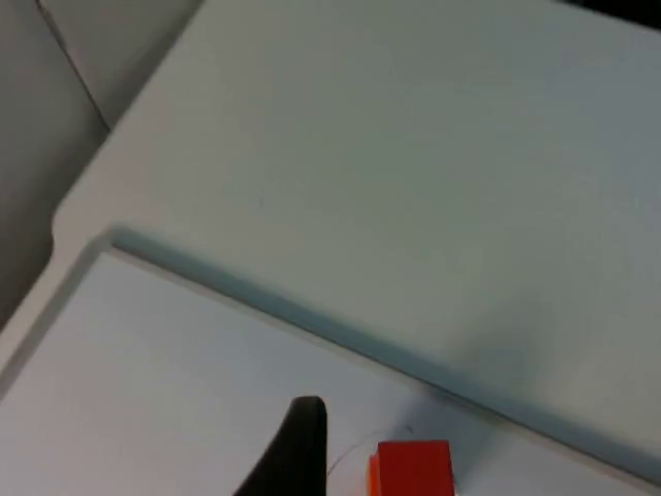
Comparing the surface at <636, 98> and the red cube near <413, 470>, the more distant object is the surface at <636, 98>.
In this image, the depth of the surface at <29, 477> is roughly 53 cm.
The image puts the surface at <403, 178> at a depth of 63 cm.
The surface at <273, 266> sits 60 cm from the camera.
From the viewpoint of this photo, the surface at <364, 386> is 55 cm away.
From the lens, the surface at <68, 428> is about 55 cm away.
